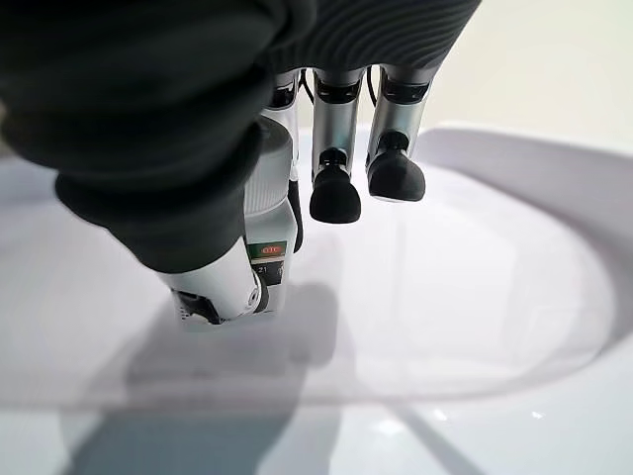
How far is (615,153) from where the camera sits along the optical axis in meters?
0.163

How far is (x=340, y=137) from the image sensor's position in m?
0.109

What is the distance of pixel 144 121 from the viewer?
0.033 meters
